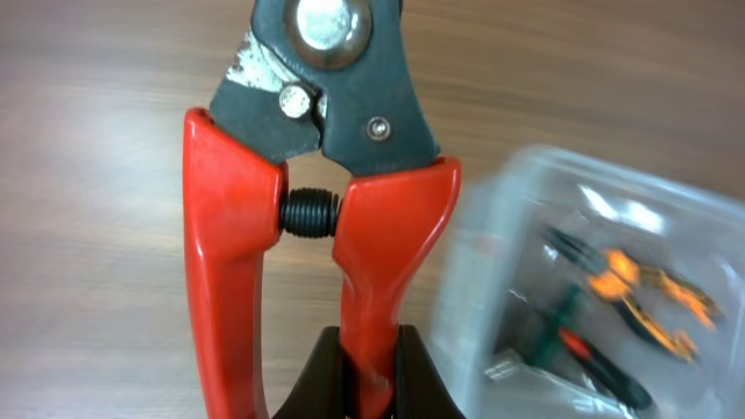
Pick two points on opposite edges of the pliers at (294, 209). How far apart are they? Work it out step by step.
Physical span ~ 4.8 cm
Endpoints: (184, 209), (452, 209)
Apparent span = 452 - 184 = 268 px
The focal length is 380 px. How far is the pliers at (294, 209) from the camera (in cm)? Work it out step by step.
Depth = focal length * physical span / apparent span = 380 * 4.8 / 268 = 6.8 cm
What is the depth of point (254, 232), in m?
0.069
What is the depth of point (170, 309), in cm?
26.8
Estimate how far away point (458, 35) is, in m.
0.306
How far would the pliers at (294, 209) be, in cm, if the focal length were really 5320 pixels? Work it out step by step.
Depth = focal length * physical span / apparent span = 5320 * 4.8 / 268 = 95.3 cm
